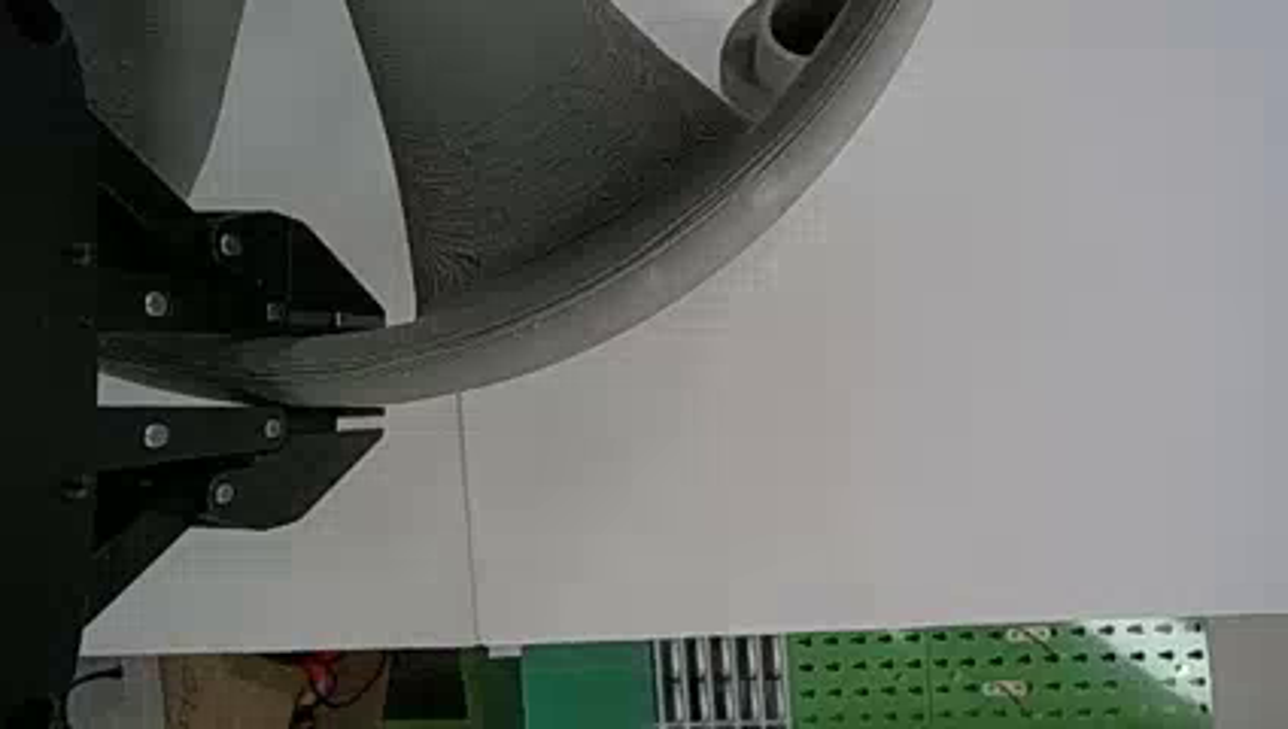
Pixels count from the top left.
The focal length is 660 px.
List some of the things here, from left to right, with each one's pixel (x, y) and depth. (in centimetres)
1. brown cardboard piece: [198, 691], 74.7 cm
2. metal grille: [700, 681], 108.5 cm
3. green perforated board: [1110, 672], 117.5 cm

